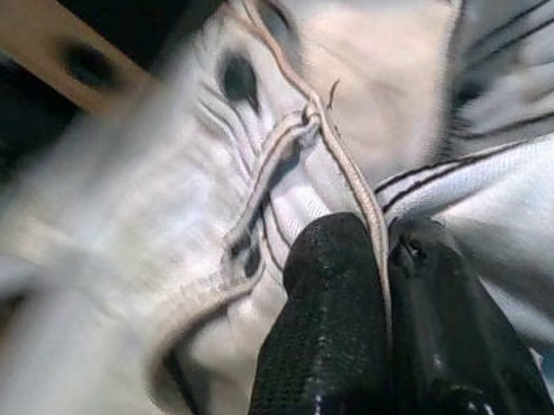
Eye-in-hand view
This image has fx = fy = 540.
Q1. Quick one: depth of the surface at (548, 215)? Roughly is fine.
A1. 8 cm.

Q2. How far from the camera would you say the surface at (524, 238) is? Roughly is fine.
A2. 8 cm.

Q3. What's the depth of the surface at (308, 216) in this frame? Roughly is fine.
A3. 11 cm.

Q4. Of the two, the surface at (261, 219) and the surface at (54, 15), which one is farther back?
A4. The surface at (54, 15).

